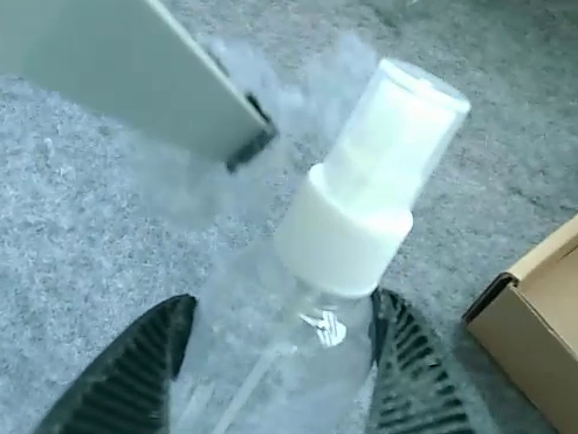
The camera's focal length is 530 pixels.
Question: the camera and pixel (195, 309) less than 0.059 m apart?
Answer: No

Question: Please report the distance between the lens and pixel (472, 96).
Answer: 0.289 m

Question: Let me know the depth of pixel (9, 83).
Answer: 0.261 m

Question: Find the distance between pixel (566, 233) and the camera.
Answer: 0.188 m

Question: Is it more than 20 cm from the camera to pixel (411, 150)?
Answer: No

